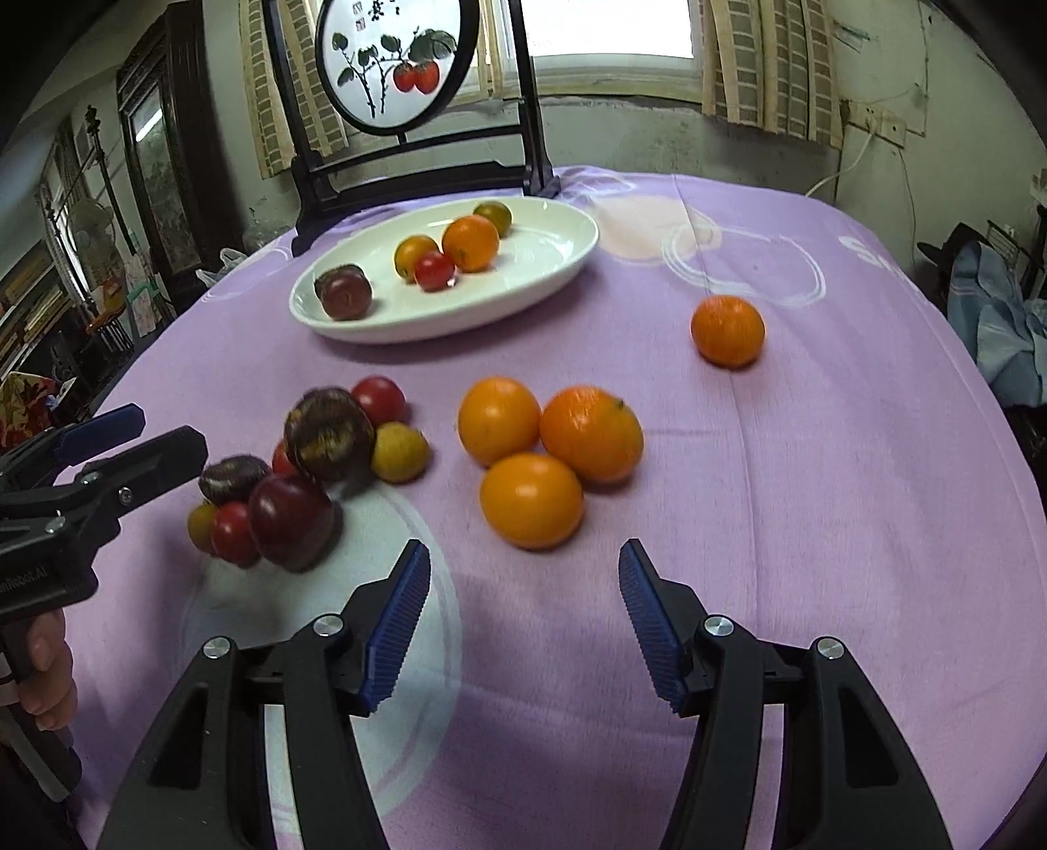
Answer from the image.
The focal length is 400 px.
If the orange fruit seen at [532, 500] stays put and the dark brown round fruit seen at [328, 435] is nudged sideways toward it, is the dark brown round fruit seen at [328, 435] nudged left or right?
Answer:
right
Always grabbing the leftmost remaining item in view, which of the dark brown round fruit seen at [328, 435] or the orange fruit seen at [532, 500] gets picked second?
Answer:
the orange fruit
